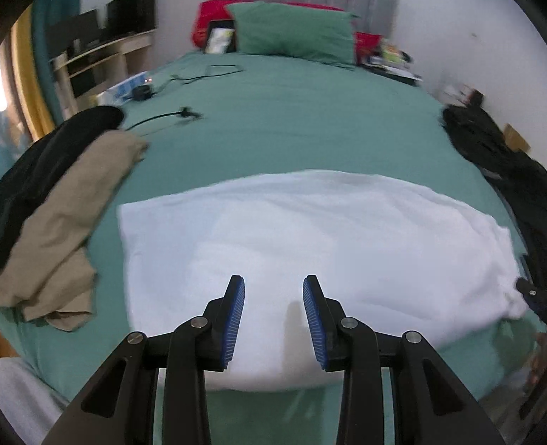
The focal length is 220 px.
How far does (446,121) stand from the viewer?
0.523 metres

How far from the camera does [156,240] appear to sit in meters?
0.193

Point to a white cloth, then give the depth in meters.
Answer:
(311, 240), 0.209 meters

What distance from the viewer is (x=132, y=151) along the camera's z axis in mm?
260

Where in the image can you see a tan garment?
[64,219]

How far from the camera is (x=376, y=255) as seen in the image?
0.200 m

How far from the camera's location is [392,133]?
399 mm

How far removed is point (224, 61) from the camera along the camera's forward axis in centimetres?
75.4

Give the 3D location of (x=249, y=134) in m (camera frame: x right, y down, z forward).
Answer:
(-0.039, -0.144, 0.336)

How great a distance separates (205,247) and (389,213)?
0.691 ft

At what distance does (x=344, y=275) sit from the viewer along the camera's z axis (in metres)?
0.187

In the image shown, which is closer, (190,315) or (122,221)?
(190,315)

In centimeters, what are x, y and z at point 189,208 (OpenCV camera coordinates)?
(-9.0, -1.5, 22.3)

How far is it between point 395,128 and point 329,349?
0.523m

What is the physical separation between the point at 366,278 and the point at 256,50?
46.01 inches

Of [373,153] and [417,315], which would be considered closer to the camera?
[417,315]

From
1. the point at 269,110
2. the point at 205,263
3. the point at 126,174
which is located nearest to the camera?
the point at 205,263

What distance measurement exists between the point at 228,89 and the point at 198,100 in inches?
3.99

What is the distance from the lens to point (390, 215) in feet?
0.772

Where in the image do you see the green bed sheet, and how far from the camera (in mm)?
(294, 127), 363 mm
